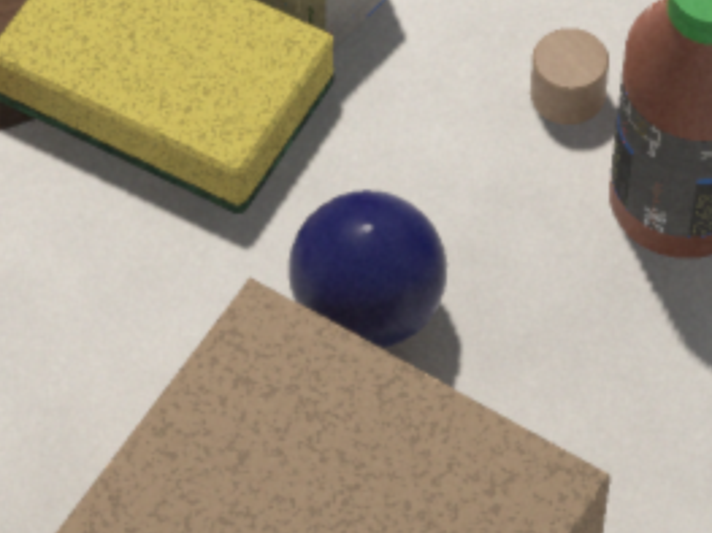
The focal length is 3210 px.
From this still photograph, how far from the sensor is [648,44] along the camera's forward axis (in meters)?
1.101

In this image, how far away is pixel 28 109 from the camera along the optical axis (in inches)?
47.46

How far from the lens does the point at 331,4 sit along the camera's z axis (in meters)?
1.197

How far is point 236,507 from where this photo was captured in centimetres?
104.9

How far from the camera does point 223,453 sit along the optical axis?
41.72 inches

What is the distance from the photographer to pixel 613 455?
1135mm
